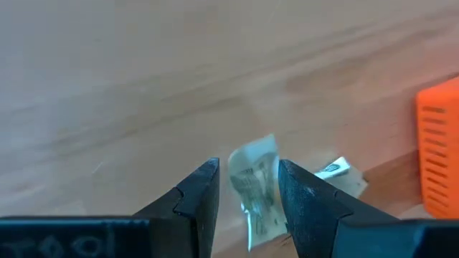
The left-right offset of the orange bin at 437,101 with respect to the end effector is 111mm right.
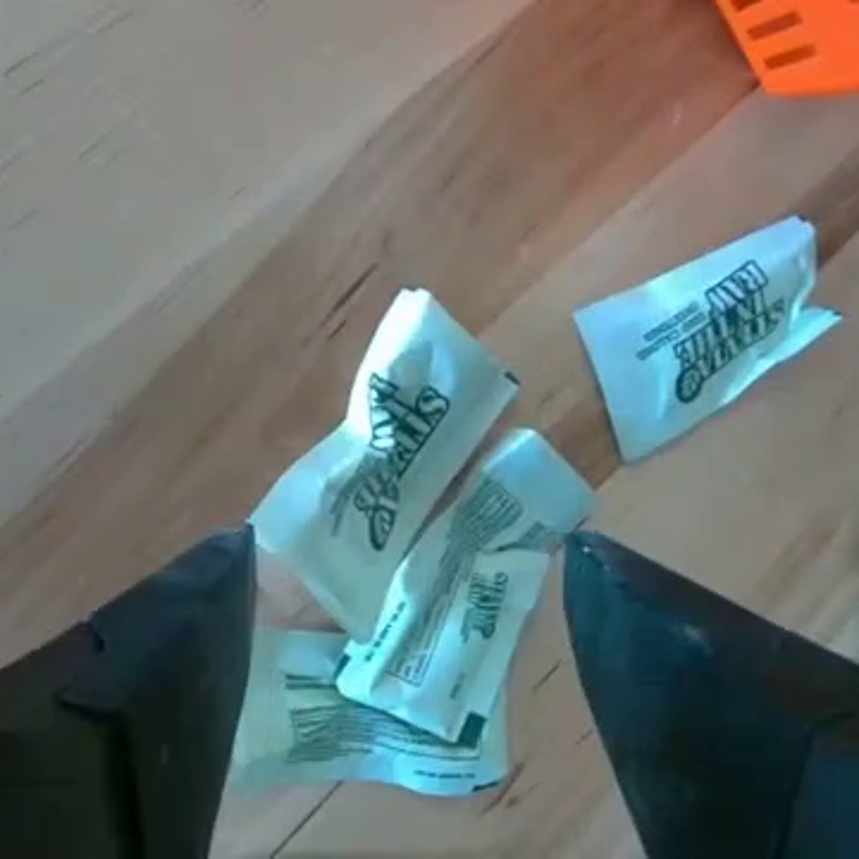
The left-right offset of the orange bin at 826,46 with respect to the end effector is 81mm right.
